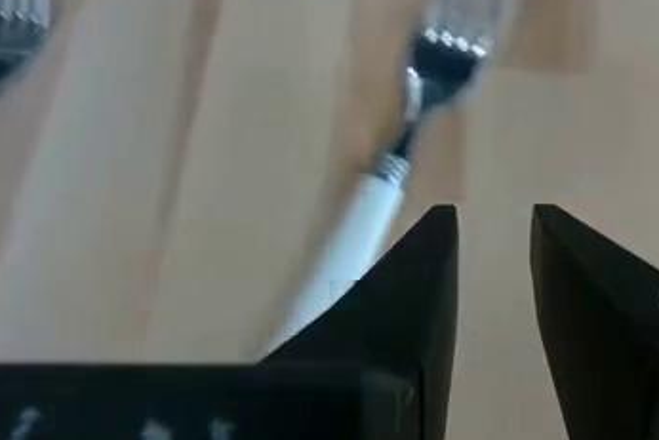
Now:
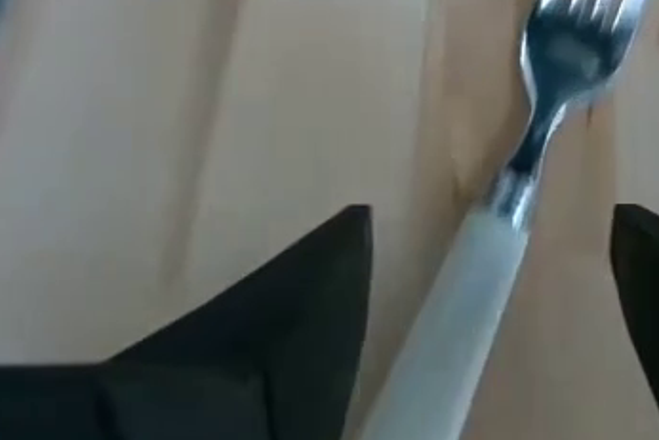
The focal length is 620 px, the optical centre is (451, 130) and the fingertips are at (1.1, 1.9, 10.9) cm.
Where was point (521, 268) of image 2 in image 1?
[398, 214]
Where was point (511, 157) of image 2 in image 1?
[395, 144]
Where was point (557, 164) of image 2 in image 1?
[425, 147]
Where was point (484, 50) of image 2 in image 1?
[380, 64]
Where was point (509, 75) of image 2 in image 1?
[396, 83]
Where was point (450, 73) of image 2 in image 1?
[355, 80]
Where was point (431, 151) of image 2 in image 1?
[340, 136]
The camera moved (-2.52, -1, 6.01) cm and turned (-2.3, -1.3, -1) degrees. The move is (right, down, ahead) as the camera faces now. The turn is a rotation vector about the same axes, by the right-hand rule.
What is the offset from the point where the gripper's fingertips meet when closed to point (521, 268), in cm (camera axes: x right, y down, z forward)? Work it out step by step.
Match in image 1: (398, 214)
Lens distortion: small
With the camera's turn undone = (398, 214) rotated by (2.3, 1.3, 1) degrees = (411, 188)
Disparity in x = 411 - 521 = -110 px
Pixels from centre = 411 - 451 = -40 px
Depth = (focal length * move right - pixels from centre * move ahead) / disparity = (620 * (-2.52) - (-40) * 6.01) / (-110) = (-1562.4 - (-240.4)) / (-110) = -1322 / (-110) = 12.0 cm
Right of the camera = (x - centre x) * depth / focal length = (521 - 451) * 12.0 / 620 = 1.4 cm
Down from the camera = (y - centre y) * depth / focal length = (268 - 130) * 12.0 / 620 = 2.7 cm
From the fingertips = (right, down, depth) - fingertips = (1.4, 2.7, 12.0) - (1.1, 1.9, 10.9) = (0.3, 0.8, 1.1) cm
Would closing now pinch that exact spot? maybe
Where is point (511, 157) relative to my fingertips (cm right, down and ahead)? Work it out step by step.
Match in image 1: (395, 144)
Lens distortion: small
With the camera's turn undone = (395, 144) rotated by (2.3, 1.3, 1) degrees = (409, 118)
Disparity in x = 409 - 511 = -102 px
Pixels from centre = 409 - 451 = -42 px
Depth = (focal length * move right - pixels from centre * move ahead) / disparity = (620 * (-2.52) - (-42) * 6.01) / (-102) = (-1562.4 - (-252.42)) / (-102) = -1309.98 / (-102) = 12.8 cm
Right of the camera = (x - centre x) * depth / focal length = (511 - 451) * 12.8 / 620 = 1.2 cm
Down from the camera = (y - centre y) * depth / focal length = (157 - 130) * 12.8 / 620 = 0.6 cm
From the fingertips = (right, down, depth) - fingertips = (1.2, 0.6, 12.8) - (1.1, 1.9, 10.9) = (0.1, -1.3, 1.9) cm
Would closing now pinch that exact spot? no
